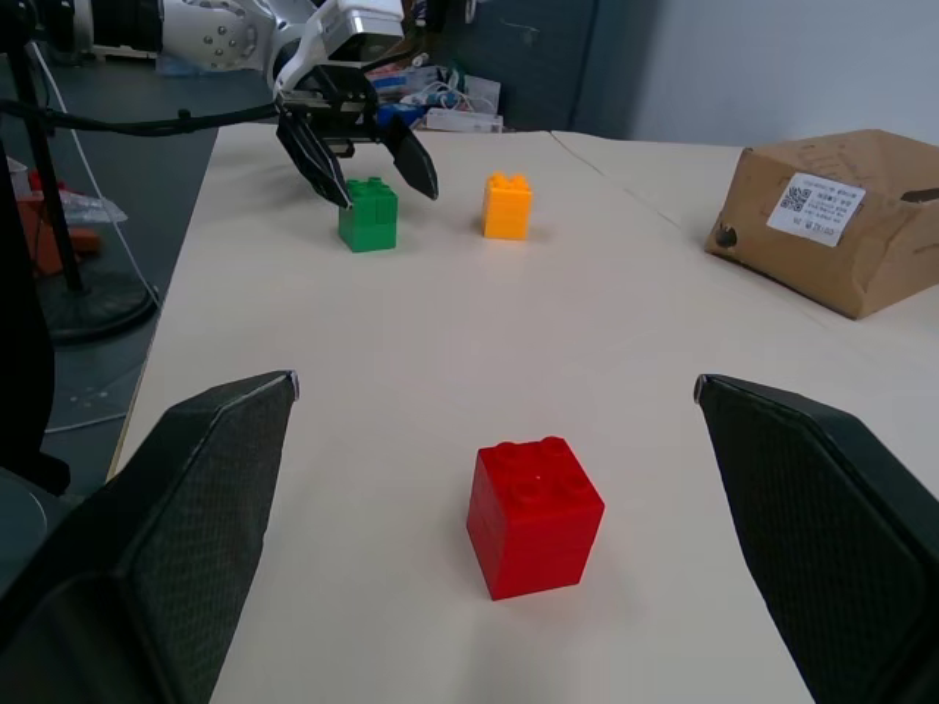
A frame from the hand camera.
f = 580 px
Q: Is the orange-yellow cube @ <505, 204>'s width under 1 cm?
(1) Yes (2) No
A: (2)
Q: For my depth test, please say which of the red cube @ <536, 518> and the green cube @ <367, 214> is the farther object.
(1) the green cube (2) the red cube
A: (1)
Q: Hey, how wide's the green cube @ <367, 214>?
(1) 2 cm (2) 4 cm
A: (2)
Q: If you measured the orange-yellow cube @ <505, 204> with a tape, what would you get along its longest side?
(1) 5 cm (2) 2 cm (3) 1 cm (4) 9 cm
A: (1)
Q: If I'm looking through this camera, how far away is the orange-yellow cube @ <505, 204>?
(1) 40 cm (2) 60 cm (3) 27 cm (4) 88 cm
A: (1)
